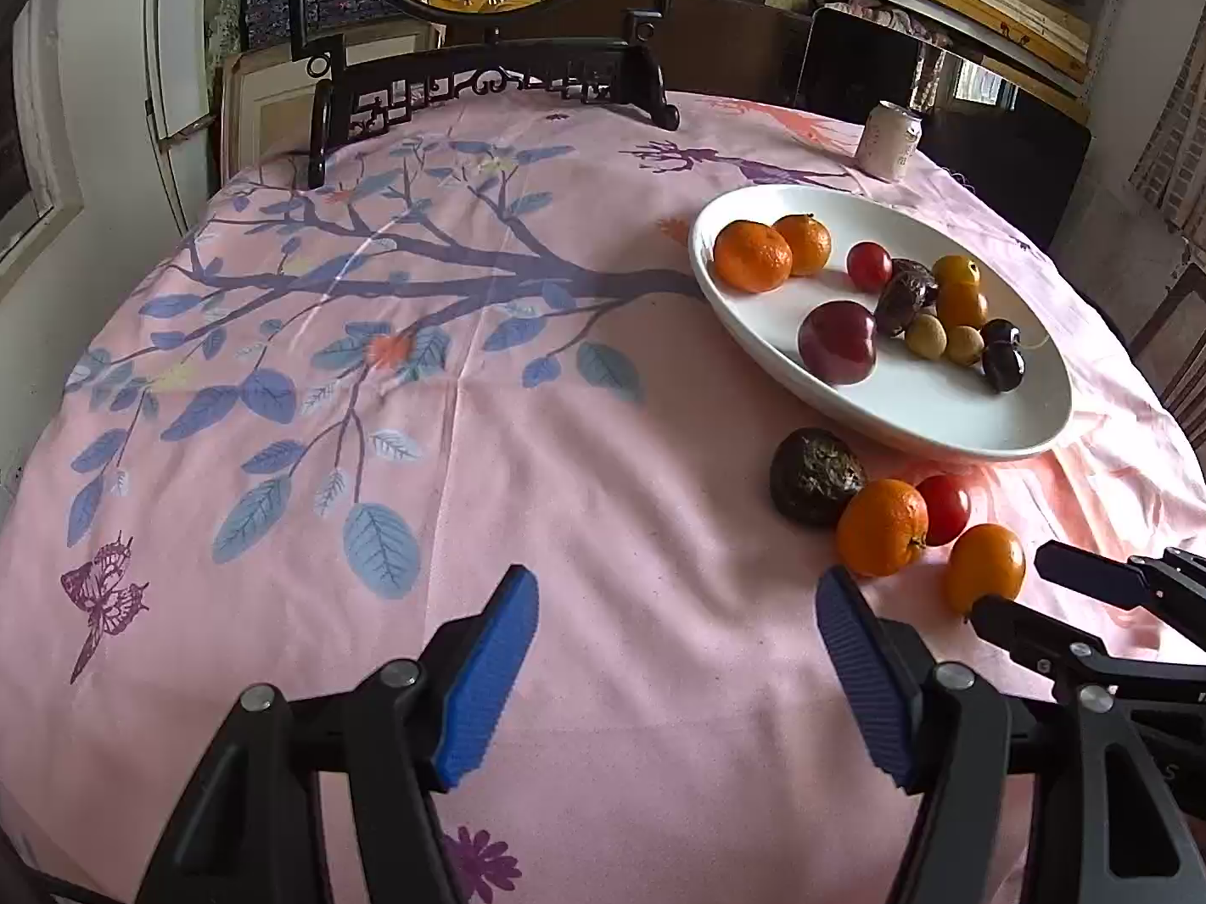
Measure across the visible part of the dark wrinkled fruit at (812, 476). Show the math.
Real span ≈ 3.9 cm
Opposite edges: (784, 516), (840, 439)
Span in pixels = sqrt((840 - 784)^2 + (516 - 439)^2) = 95 px
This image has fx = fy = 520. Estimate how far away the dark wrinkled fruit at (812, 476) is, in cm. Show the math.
Distance from the camera = focal length * real span / span in pixels = 520 * 3.9 / 95 = 21.3 cm
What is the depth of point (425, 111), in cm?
45.3
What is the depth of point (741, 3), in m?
0.889
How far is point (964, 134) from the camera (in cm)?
107.2
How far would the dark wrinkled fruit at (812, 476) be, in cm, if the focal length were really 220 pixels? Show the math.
Distance from the camera = focal length * real span / span in pixels = 220 * 3.9 / 95 = 9.0 cm
